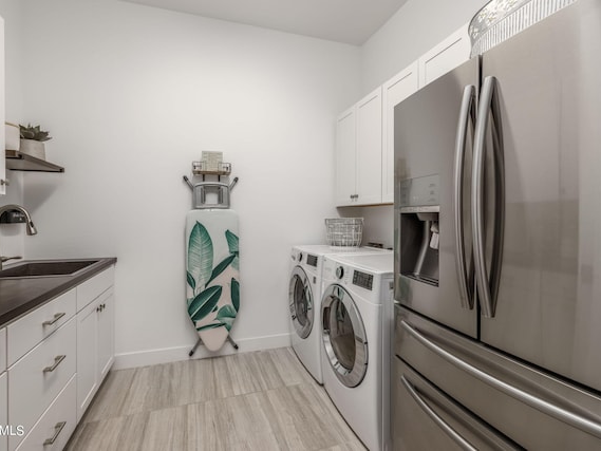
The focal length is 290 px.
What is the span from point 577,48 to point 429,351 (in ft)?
3.26

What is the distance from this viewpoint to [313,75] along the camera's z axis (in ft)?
9.42

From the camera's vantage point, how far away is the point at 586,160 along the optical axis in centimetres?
67

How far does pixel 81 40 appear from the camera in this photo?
7.12 ft

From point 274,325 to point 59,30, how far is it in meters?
3.01

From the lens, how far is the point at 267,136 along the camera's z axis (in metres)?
2.70

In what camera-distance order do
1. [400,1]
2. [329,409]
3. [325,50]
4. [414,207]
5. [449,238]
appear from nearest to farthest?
[449,238]
[414,207]
[329,409]
[400,1]
[325,50]

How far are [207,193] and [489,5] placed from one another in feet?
7.00

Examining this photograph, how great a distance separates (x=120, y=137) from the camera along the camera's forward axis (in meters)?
2.27

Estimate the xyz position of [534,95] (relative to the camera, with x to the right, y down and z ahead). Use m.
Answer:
(0.59, -0.33, 0.76)

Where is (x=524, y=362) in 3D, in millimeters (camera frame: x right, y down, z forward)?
(600, 370, 804)

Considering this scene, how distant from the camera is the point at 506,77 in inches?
32.7

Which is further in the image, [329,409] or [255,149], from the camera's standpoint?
[255,149]

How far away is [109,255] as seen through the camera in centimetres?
225

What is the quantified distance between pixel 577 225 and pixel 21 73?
3.21m

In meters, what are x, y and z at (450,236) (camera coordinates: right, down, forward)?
(0.51, 0.04, 1.01)

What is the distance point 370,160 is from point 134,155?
6.34 ft

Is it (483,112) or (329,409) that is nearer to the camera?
(483,112)

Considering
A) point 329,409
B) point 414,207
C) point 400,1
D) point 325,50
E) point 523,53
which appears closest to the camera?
point 523,53

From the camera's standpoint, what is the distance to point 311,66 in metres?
2.86

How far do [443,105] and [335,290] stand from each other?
3.77ft

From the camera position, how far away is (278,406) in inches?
73.5

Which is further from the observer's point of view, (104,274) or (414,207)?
(104,274)
